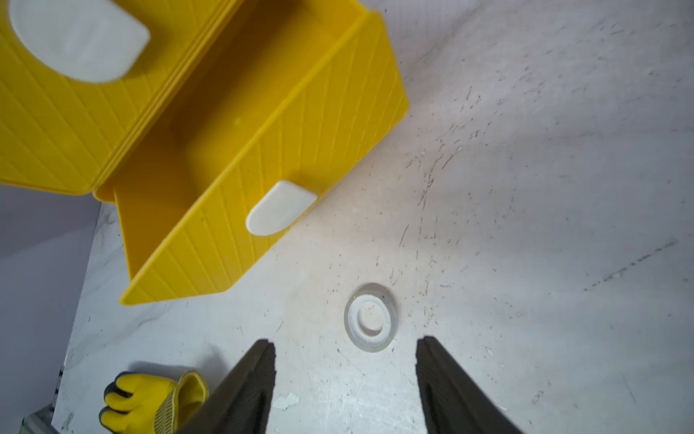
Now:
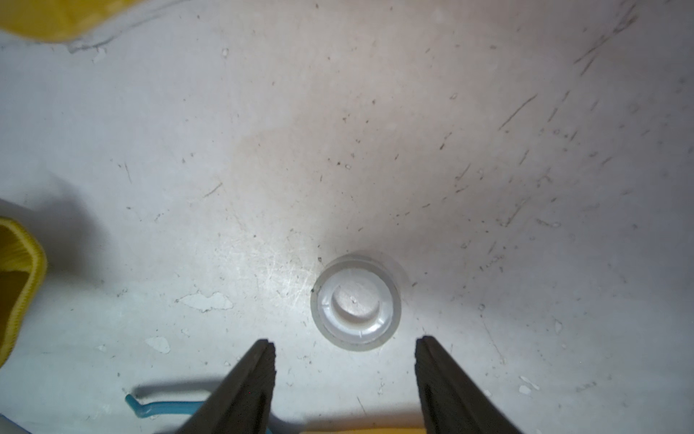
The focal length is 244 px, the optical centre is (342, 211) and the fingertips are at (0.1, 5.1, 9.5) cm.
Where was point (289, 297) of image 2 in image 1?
[328, 383]
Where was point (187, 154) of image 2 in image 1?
[266, 311]
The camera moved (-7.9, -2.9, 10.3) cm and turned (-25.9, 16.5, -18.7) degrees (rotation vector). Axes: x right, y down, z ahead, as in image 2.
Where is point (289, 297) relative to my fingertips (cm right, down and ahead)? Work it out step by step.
In image 1: (328, 383)
Lens distortion: small, but non-square pixels can throw off triangulation
Depth ≈ 13.9 cm
Right of the camera ≈ -3.0 cm
Down from the camera ≈ 4.6 cm
Offset = (right, down, depth) - fingertips = (-3.0, 4.6, 13.9) - (0.1, 5.1, 9.5) = (-3.1, -0.5, 4.4) cm
Would the fingertips close on that exact spot? no
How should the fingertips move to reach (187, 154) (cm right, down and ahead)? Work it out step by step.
In image 1: (266, 311)
Lens distortion: small, but non-square pixels can throw off triangulation
Depth ≈ 13.6 cm
Right of the camera ≈ -8.7 cm
Down from the camera ≈ -3.0 cm
Offset = (right, down, depth) - fingertips = (-8.7, -3.0, 13.6) - (0.1, 5.1, 9.5) = (-8.8, -8.1, 4.1) cm
Would the fingertips close on that exact spot? no
